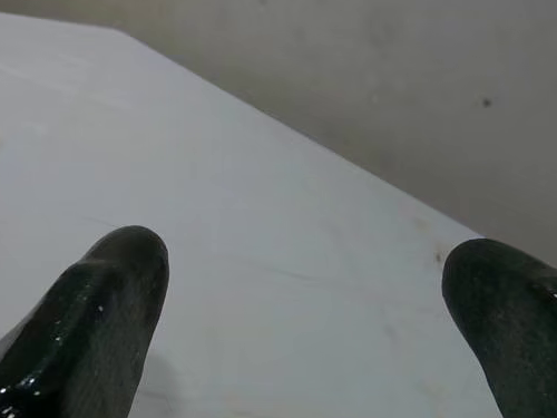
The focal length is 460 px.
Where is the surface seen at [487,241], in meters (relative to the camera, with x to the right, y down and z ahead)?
(0.044, 0.007, 0.096)

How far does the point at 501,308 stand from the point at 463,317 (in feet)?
0.045

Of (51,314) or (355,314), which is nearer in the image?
(51,314)

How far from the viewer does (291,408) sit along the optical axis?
206 mm

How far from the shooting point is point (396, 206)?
486mm

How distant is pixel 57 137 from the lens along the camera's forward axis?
1.214ft

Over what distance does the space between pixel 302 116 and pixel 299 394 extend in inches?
27.19

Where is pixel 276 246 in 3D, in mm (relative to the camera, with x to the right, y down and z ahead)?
(-1, 27, 329)

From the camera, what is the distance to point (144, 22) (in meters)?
0.911

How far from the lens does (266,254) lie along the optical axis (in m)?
0.315

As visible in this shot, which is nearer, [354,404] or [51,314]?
[51,314]

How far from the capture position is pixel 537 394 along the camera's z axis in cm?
7.3

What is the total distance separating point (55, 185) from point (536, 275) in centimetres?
30.4

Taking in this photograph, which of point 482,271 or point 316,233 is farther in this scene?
point 316,233

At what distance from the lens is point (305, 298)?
286 mm

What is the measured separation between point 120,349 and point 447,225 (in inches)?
18.29

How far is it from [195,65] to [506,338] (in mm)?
881

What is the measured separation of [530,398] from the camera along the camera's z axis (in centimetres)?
7.4

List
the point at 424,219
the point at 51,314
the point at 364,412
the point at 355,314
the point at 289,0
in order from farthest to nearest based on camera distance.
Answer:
the point at 289,0
the point at 424,219
the point at 355,314
the point at 364,412
the point at 51,314

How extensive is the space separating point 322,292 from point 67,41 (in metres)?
0.637

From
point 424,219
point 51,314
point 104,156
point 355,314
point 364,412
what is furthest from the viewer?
point 424,219

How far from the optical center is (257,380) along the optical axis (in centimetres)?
21.4

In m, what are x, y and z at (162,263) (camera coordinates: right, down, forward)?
(-0.025, 0.012, 0.097)
